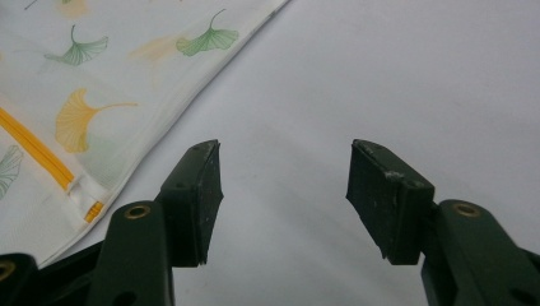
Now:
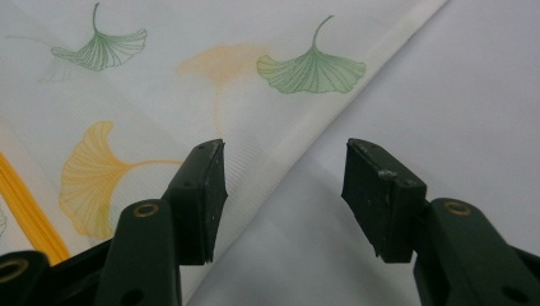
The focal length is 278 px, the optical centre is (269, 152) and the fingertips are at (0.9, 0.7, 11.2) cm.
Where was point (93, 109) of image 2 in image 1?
[74, 85]
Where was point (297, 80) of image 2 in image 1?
[198, 47]
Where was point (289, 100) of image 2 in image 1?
[193, 59]
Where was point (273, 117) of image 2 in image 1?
[184, 71]
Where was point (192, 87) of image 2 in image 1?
[138, 65]
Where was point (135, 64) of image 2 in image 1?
[101, 58]
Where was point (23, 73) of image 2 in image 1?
[26, 72]
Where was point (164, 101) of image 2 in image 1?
[120, 75]
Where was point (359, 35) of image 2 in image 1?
[237, 16]
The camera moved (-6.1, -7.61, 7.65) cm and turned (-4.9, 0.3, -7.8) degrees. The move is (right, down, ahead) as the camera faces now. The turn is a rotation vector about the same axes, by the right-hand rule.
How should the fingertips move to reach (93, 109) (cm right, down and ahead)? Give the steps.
Same point in image 1: (74, 85)
Lens distortion: small
Without the rotation = (74, 85) rotated by (4.9, -0.3, 7.8) degrees = (79, 32)
Parallax in y = 32 − 109 = -77 px
Pixels from centre = 32 − 152 = -120 px
Depth = (focal length × move down − pixels from centre × move ahead) / parallax = (278 × (-7.61) − (-120) × 7.65) / (-77) = (-2115.58 − (-918)) / (-77) = -1197.58 / (-77) = 15.6 cm
Right of the camera ≈ -10.0 cm
Down from the camera ≈ -2.5 cm
From the fingertips = (right, down, depth) − fingertips = (-10.0, -2.5, 15.6) − (0.9, 0.7, 11.2) = (-10.9, -3.2, 4.4) cm
Would the fingertips close on that exact spot? no
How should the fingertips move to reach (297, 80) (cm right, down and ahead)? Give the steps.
Same point in image 1: (198, 47)
Lens distortion: small
Without the rotation = (198, 47) rotated by (4.9, -0.3, 7.8) degrees = (211, 9)
Parallax in x = 211 − 297 = -86 px
Pixels from centre = 211 − 269 = -58 px
Depth = (focal length × move right − pixels from centre × move ahead) / parallax = (278 × (-6.1) − (-58) × 7.65) / (-86) = (-1695.8 − (-443.7)) / (-86) = -1252.1 / (-86) = 14.6 cm
Right of the camera = (x − centre x) × depth / focal length = (297 − 269) × 14.6 / 278 = 1.5 cm
Down from the camera = (y − centre y) × depth / focal length = (80 − 152) × 14.6 / 278 = -3.8 cm
From the fingertips = (right, down, depth) − fingertips = (1.5, -3.8, 14.6) − (0.9, 0.7, 11.2) = (0.6, -4.5, 3.4) cm
Would the fingertips close on that exact spot? no
